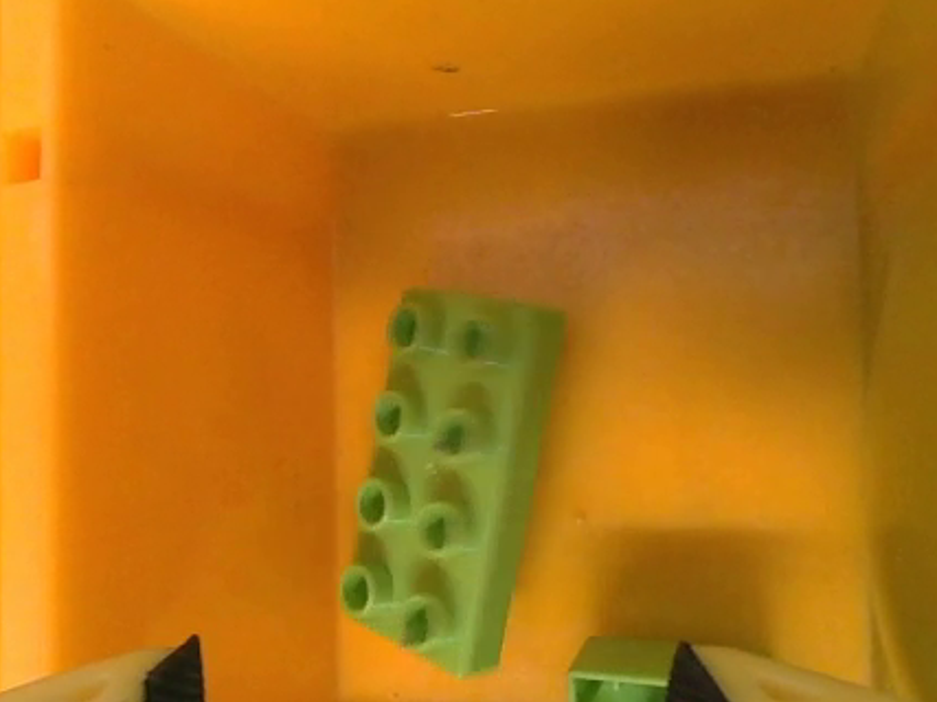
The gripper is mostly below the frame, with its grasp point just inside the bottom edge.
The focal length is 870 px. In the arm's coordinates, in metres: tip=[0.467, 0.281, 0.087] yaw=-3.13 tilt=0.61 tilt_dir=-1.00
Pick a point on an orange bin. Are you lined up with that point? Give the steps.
Orange bin: pixel (766, 102)
Spot straight below the gripper: (566, 572)
Error right in the picture ≈ 0.037 m
Error up in the picture ≈ 0.085 m
Picture right, in the arm's axes = (cos(yaw), sin(yaw)) = (cos(-3.13), sin(-3.13)) = (-1.000, -0.012)
Picture up, in the arm's axes = (-sin(yaw), cos(yaw)) = (0.012, -1.000)
Move = error right * picture right + error up * picture up = 0.037 * (-1.000, -0.012) + 0.085 * (0.012, -1.000) = (-0.036, -0.085) m
Goal = tip + move = (0.467, 0.281) + (-0.036, -0.085) = (0.431, 0.196) m
Length of the move = sqrt((-0.036)^2 + (-0.085)^2) = 0.092 m
Lined up (within 0.02 m)? 0.092 >= 0.02, so no
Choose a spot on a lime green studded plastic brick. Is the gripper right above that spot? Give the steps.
Lime green studded plastic brick: pixel (464, 400)
Spot straight below the gripper: (566, 572)
Error right in the picture ≈ -0.016 m
Error up in the picture ≈ 0.032 m
Picture right, in the arm's axes = (cos(yaw), sin(yaw)) = (cos(-3.13), sin(-3.13)) = (-1.000, -0.012)
Picture up, in the arm's axes = (-sin(yaw), cos(yaw)) = (0.012, -1.000)
Move = error right * picture right + error up * picture up = -0.016 * (-1.000, -0.012) + 0.032 * (0.012, -1.000) = (0.016, -0.032) m
Goal = tip + move = (0.467, 0.281) + (0.016, -0.032) = (0.483, 0.249) m
Length of the move = sqrt(0.016^2 + (-0.032)^2) = 0.036 m
Lined up (within 0.02 m)? 0.036 >= 0.02, so no
